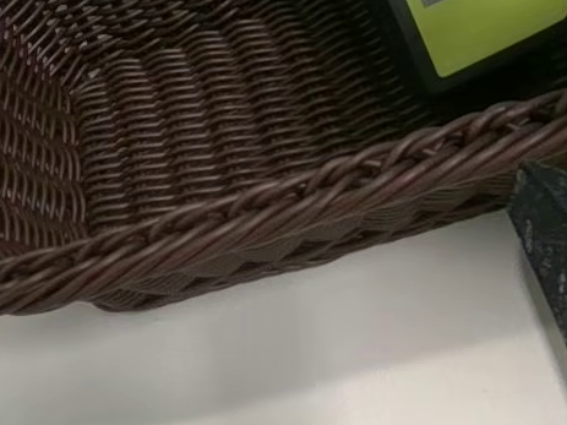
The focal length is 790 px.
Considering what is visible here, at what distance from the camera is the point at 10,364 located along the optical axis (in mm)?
325

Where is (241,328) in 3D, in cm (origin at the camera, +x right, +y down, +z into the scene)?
(-1.8, 4.5, 31.1)

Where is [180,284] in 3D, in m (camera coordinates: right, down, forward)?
(-0.040, 0.027, 0.297)

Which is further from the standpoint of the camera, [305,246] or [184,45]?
[184,45]

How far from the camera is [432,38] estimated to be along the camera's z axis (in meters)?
0.292

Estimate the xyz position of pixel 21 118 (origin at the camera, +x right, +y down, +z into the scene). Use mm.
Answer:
(-114, -41, 328)

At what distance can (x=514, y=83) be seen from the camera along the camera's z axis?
1.055ft

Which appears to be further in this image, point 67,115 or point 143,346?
point 67,115

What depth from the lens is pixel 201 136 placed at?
0.344 meters

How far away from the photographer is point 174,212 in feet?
0.731

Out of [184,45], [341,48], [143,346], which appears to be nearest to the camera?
[143,346]

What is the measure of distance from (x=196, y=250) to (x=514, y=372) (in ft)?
0.415

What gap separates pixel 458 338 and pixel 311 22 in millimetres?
158

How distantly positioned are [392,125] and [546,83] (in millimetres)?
59

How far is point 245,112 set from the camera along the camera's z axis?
1.139ft

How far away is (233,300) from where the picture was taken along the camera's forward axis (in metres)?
0.318

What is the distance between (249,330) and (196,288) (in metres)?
0.026

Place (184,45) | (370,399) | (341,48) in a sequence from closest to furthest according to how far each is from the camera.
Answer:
1. (370,399)
2. (341,48)
3. (184,45)

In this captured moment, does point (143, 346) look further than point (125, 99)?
No

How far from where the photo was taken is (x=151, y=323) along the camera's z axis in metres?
0.321

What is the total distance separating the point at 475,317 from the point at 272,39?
0.154 meters

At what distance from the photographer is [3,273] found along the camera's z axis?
226 millimetres

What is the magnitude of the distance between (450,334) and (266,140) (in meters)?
0.108
